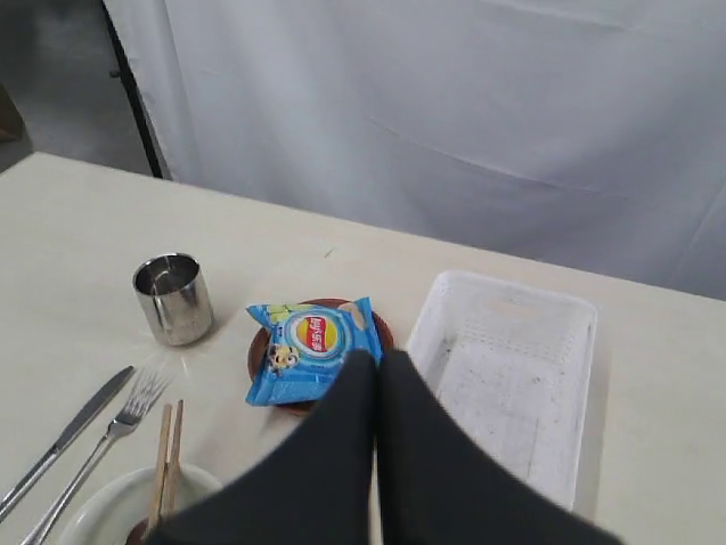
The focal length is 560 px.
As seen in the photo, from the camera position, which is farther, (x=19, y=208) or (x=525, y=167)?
(x=525, y=167)

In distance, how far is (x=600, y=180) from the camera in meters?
0.971

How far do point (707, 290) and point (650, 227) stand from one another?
16.7 cm

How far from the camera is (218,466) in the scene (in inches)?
20.08

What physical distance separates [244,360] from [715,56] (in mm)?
750

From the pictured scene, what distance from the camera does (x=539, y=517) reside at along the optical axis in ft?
0.203

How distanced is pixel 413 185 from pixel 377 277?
1.516 feet

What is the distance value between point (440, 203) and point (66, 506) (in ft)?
2.660

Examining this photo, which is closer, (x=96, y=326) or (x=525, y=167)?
(x=96, y=326)

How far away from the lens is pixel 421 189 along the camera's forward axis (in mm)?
1102

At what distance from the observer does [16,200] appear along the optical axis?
83.2 cm

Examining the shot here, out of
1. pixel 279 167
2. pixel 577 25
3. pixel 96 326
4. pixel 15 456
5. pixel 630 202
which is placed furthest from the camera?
pixel 279 167

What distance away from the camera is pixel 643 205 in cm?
97.4

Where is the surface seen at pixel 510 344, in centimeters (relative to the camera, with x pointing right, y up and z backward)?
(15.1, -7.4, -58.2)

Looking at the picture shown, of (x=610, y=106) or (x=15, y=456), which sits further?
(x=610, y=106)

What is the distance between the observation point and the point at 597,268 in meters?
1.085

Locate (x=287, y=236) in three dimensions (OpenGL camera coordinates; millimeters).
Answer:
(-100, 48, -746)

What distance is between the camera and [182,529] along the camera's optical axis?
2.18 inches

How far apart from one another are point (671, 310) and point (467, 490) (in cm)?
64.6

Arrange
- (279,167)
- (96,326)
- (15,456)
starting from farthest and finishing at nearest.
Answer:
(279,167) → (96,326) → (15,456)

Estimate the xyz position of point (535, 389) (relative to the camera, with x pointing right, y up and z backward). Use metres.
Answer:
(0.167, -0.113, -0.553)

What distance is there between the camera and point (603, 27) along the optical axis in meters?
0.803
